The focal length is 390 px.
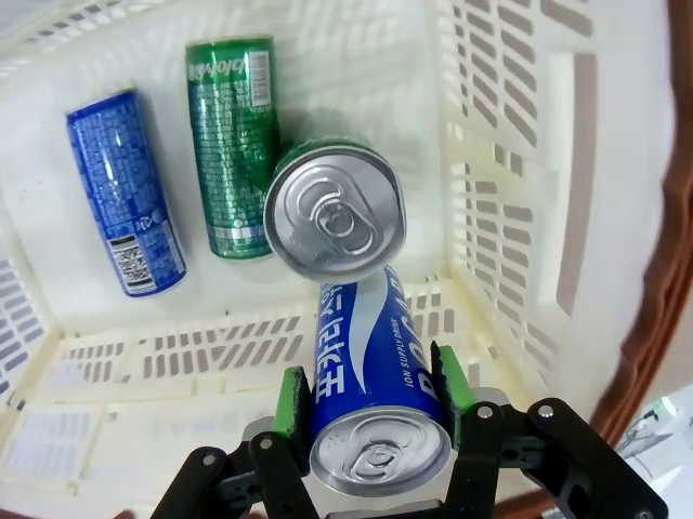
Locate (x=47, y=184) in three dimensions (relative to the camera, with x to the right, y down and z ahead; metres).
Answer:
(-0.238, -0.074, 0.231)

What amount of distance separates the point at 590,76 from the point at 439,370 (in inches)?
4.43

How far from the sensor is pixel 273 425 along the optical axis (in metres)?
0.111

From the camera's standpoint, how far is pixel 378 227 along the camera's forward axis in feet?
0.460

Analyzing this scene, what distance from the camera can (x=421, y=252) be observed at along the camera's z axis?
0.297 metres

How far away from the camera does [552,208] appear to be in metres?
0.142

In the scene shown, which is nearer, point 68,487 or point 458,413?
point 458,413

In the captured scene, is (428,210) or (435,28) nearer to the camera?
(435,28)

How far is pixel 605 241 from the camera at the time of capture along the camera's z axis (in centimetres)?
10.8

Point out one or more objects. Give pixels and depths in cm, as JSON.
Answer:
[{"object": "blue can", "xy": [375, 372], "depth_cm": 12.5}, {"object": "upright green can", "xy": [335, 212], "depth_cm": 13.6}]

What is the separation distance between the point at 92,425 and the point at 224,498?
0.190 m

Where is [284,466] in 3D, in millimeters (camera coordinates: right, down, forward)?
(-18, 47, 90)

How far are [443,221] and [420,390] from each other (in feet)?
0.611

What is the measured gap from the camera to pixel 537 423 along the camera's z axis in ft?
0.310

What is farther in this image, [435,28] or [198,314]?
[198,314]

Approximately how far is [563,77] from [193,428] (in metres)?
0.253

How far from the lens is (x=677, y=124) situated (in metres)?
0.064

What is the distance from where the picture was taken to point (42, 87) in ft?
0.632
